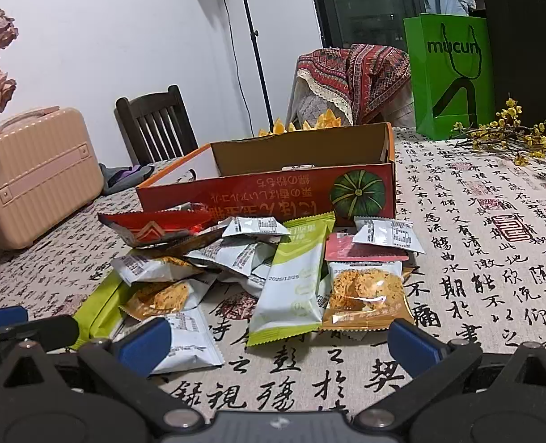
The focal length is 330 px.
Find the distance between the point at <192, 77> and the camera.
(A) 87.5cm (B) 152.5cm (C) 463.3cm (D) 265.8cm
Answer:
(B)
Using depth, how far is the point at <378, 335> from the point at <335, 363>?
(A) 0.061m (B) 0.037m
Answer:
(B)
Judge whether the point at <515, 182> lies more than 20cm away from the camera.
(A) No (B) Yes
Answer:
(B)
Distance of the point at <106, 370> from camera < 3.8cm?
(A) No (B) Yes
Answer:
(A)
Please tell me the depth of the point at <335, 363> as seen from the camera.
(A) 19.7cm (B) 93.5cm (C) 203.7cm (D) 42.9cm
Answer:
(A)
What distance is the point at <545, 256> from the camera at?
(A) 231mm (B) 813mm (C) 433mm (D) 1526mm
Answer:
(A)
